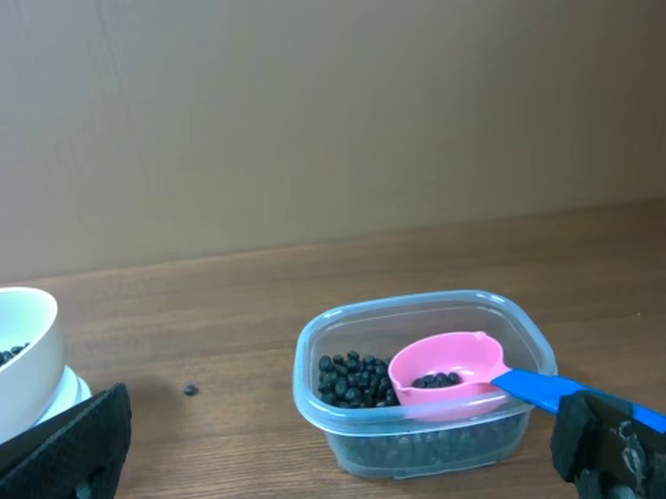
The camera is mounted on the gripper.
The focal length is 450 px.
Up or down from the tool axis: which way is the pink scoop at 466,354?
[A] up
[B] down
B
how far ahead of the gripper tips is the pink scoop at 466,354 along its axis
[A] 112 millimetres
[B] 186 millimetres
B
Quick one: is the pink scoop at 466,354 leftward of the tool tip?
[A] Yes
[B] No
B
